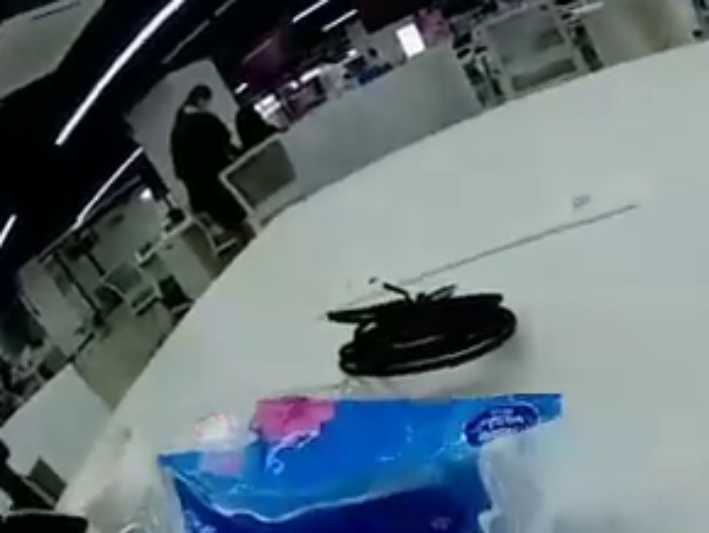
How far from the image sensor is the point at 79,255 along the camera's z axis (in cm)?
518.0

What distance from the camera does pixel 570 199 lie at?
396 mm

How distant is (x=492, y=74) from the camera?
9.554ft

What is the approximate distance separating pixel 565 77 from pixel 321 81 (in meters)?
1.698

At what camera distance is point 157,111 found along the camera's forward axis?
17.344ft

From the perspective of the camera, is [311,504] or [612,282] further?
[612,282]

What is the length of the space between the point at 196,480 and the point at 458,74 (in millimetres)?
1045

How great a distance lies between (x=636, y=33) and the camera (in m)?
2.010

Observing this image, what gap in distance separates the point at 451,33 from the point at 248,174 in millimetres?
1559

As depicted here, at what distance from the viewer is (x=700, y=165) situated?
1.076ft

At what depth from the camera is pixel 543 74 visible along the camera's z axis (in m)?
2.764

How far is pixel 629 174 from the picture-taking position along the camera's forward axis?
37.8 centimetres

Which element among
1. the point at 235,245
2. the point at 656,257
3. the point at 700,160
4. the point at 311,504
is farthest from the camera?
the point at 235,245

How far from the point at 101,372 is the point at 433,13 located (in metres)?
4.236

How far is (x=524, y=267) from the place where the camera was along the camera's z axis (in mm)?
341

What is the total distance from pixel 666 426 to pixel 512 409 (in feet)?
0.277

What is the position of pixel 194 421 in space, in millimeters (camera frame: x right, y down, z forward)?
(-163, 140, 473)

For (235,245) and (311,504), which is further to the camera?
(235,245)

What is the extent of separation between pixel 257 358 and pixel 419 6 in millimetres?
3184

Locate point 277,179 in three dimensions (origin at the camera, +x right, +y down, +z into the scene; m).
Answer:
(-0.468, -0.512, 3.002)

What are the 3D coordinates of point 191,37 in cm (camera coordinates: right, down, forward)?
(-194.6, -253.2, 515.6)

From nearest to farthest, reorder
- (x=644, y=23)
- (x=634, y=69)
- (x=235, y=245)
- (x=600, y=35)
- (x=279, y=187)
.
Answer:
(x=634, y=69)
(x=644, y=23)
(x=600, y=35)
(x=279, y=187)
(x=235, y=245)

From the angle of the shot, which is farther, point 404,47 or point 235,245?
point 235,245
